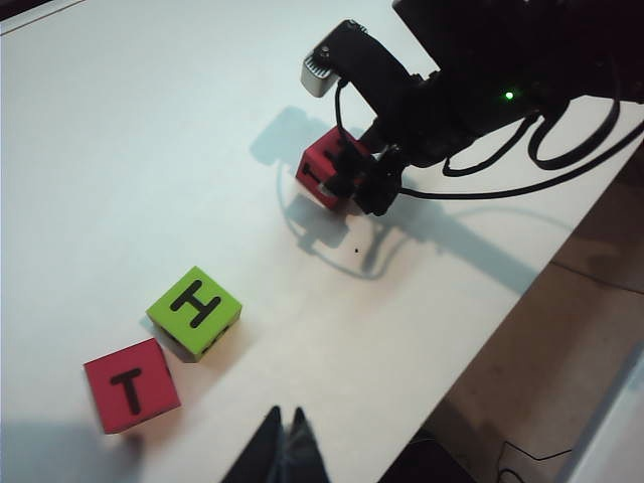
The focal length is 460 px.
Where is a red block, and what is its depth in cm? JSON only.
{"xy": [132, 384], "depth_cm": 32.5}
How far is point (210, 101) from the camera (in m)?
0.485
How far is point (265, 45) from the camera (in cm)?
52.9
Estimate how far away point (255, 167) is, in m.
0.468
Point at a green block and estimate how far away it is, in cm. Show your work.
Position in the image: (193, 311)
Edges: (171, 287), (221, 336)
Size in the image = √((221 − 171)² + (336 − 287)²) = 70 px
Real size ≈ 5.4 cm
Depth = focal length × real size ÷ size in the image = 460 × 5.4 ÷ 70 = 35.5 cm
